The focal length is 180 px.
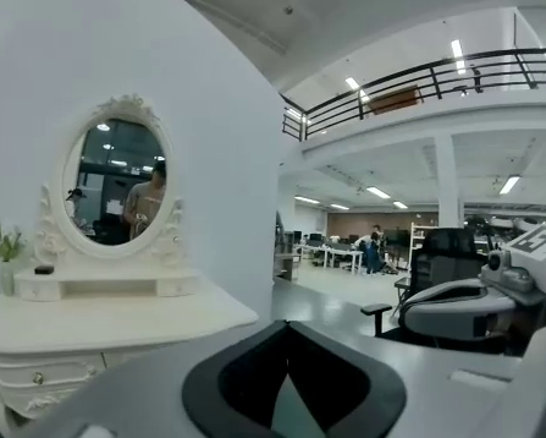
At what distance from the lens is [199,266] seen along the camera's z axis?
0.934 meters

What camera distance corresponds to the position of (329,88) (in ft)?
12.871

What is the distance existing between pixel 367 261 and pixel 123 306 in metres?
5.649

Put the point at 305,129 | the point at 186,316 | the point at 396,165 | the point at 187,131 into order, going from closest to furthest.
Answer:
the point at 186,316
the point at 187,131
the point at 396,165
the point at 305,129

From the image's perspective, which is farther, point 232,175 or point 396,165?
point 396,165

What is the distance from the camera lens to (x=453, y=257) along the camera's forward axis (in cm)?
84.2

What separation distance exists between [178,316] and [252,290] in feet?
2.074

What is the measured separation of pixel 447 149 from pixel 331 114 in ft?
7.900

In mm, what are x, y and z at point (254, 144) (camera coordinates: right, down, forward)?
(-121, -475, 1151)

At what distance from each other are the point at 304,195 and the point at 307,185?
0.256 meters

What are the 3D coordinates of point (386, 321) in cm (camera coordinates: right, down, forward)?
(169.4, 152.5, 222.5)

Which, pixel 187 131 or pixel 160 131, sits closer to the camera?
pixel 160 131

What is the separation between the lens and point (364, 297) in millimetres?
3098

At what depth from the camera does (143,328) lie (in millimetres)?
426

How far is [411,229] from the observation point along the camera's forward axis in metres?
4.805

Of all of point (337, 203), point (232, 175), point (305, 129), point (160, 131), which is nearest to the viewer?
point (160, 131)

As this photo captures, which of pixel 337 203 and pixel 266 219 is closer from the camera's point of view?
pixel 266 219

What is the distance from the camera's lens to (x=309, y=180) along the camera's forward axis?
4478 millimetres

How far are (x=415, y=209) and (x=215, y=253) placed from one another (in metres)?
6.053

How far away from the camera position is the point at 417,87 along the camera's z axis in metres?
2.072

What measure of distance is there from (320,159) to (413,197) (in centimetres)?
325.4

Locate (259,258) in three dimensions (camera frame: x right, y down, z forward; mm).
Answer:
(-89, 257, 1174)

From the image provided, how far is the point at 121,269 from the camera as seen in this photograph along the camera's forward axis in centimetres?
65.6
